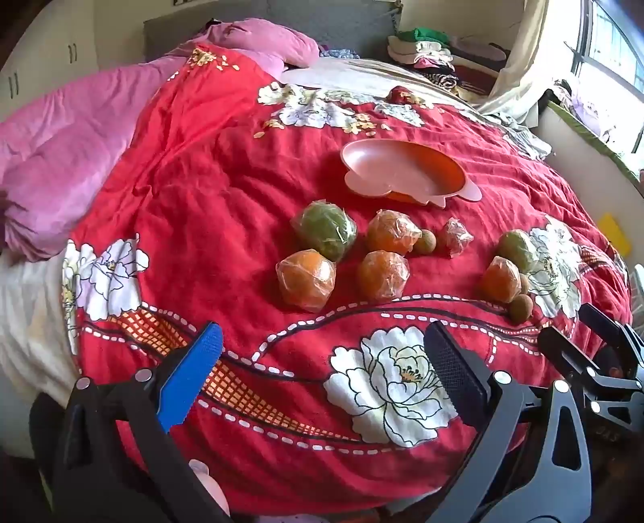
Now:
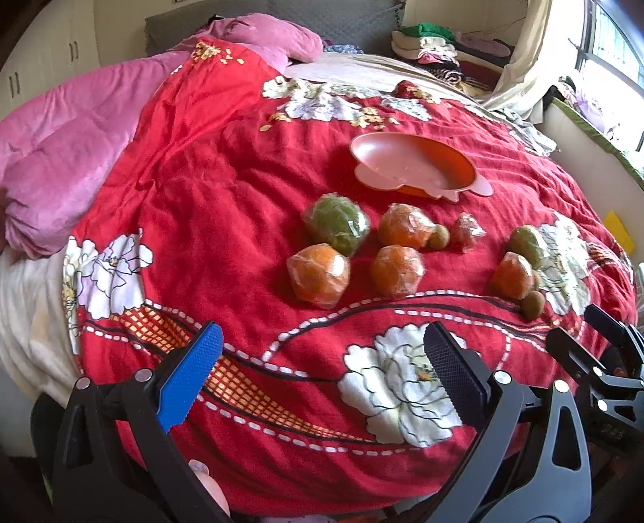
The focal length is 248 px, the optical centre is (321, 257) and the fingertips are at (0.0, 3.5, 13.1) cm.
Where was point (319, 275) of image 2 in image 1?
[306, 280]
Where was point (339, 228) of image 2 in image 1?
[327, 235]
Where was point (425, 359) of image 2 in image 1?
[410, 360]
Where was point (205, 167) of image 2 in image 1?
[200, 173]
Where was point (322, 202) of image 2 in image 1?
[311, 209]
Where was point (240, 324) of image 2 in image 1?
[231, 326]
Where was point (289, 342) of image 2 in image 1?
[277, 343]
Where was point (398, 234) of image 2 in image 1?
[384, 240]
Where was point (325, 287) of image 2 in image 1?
[312, 291]
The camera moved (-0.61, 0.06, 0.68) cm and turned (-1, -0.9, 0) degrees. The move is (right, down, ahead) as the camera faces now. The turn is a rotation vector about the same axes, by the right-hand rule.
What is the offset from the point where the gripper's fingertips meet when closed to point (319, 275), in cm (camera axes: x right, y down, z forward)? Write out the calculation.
Match in image 1: (306, 280)
Lens distortion: small
Without the rotation = (306, 280) rotated by (1, 0.9, 0) degrees = (310, 276)
Disparity in x = 310 − 319 = -9 px, too small to triangulate
Depth by eye ≈ 15.1 cm
Right of the camera = (x − centre x) × depth ÷ focal length = (319 − 321) × 15.1 ÷ 248 = -0.1 cm
Down from the camera = (y − centre y) × depth ÷ focal length = (275 − 257) × 15.1 ÷ 248 = 1.1 cm
Offset = (right, down, depth) − fingertips = (-0.1, 1.1, 15.1) − (0.0, 3.5, 13.1) = (-0.1, -2.4, 2.0) cm
Between the fingers? no
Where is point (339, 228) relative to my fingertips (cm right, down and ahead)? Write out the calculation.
Match in image 1: (327, 235)
Lens distortion: small
Without the rotation = (327, 235) rotated by (1, 0.9, 0) degrees = (331, 231)
Disparity in x = 331 − 339 = -8 px, too small to triangulate
Depth by eye ≈ 17.8 cm
Right of the camera = (x − centre x) × depth ÷ focal length = (339 − 321) × 17.8 ÷ 248 = 1.3 cm
Down from the camera = (y − centre y) × depth ÷ focal length = (228 − 257) × 17.8 ÷ 248 = -2.1 cm
Offset = (right, down, depth) − fingertips = (1.3, -2.1, 17.8) − (0.0, 3.5, 13.1) = (1.3, -5.6, 4.7) cm
Between the fingers? no
